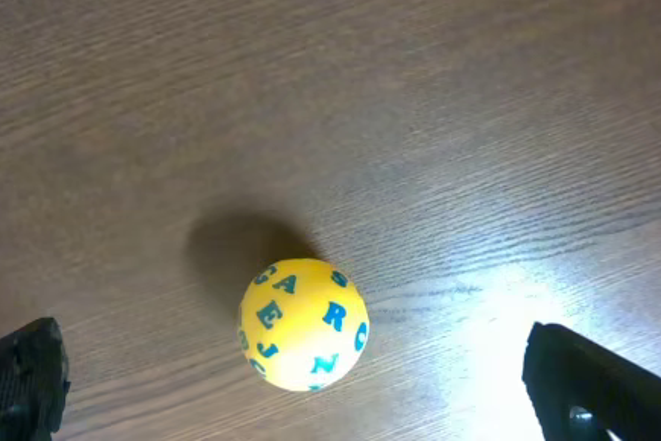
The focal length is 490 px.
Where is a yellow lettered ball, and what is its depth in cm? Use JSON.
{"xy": [303, 320], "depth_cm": 22.7}
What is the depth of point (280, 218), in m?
0.281
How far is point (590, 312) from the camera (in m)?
0.310
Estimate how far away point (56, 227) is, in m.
0.269
